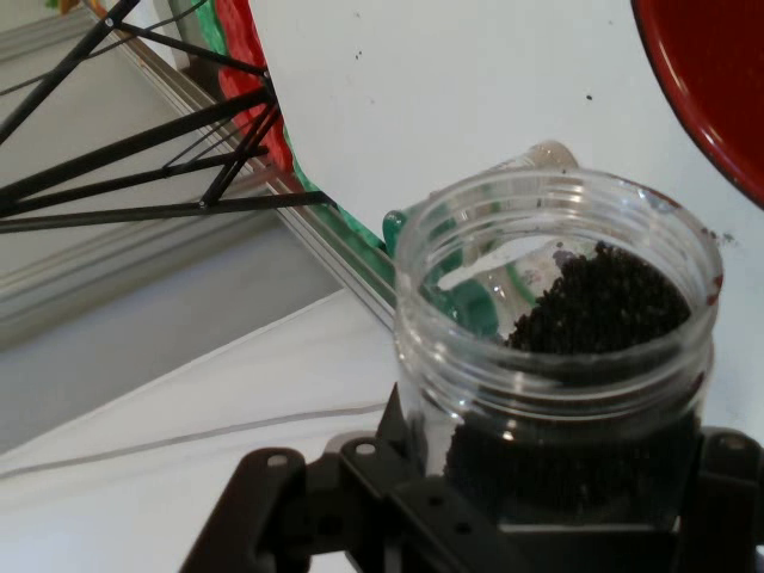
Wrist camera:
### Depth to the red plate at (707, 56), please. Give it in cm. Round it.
22

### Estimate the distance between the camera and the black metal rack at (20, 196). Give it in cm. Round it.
92

